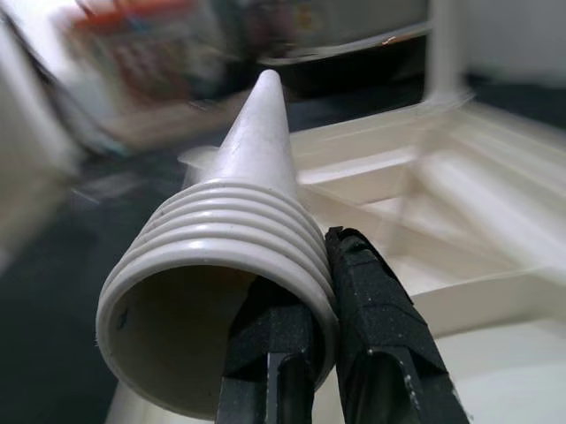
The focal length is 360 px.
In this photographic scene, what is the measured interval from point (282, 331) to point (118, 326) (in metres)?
0.036

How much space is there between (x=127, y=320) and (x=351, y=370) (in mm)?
48

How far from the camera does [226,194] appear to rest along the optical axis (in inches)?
3.14

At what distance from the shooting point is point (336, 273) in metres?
0.078

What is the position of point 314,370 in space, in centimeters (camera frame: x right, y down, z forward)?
(0.6, 3.2, 6.8)

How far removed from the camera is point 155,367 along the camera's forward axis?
0.080 meters

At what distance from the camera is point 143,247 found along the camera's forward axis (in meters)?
0.068

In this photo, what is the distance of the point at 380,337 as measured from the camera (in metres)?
0.060

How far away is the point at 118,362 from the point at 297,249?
0.044m

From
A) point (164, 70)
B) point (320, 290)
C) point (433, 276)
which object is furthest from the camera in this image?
point (164, 70)

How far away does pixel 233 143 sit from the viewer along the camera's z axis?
0.136m

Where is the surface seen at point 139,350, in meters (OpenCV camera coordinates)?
(-0.032, 0.032, 0.078)

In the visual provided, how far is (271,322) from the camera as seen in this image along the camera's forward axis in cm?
6.2

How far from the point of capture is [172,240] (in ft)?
0.222

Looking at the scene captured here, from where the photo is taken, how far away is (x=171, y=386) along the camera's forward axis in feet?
0.262

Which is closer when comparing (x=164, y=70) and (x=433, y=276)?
(x=433, y=276)

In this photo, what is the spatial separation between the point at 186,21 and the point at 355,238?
2.996 feet

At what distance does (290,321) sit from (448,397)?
0.029m

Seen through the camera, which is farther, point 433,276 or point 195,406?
point 433,276

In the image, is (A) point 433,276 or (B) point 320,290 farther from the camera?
(A) point 433,276

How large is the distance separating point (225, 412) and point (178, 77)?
0.915 metres

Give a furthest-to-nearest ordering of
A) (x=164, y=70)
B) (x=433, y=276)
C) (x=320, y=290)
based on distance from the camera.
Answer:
(x=164, y=70)
(x=433, y=276)
(x=320, y=290)

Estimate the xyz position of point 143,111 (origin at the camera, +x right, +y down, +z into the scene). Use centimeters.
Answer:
(-34.7, -23.8, 86.3)
